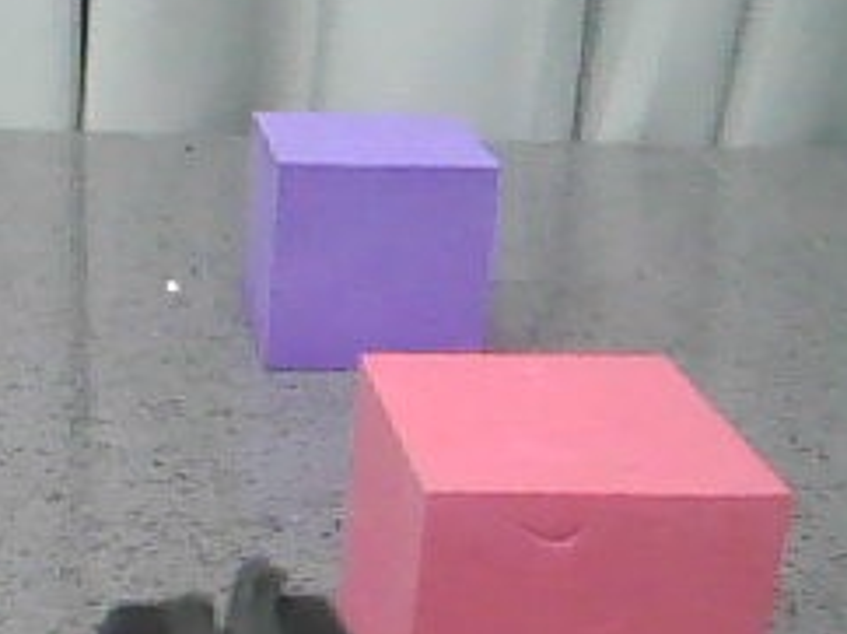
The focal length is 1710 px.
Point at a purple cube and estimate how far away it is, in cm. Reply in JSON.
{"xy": [372, 201], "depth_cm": 45.7}
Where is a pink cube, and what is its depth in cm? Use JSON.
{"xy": [568, 530], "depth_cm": 27.1}
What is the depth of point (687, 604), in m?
0.28
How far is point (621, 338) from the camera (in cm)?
51.1
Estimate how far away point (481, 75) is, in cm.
72.5
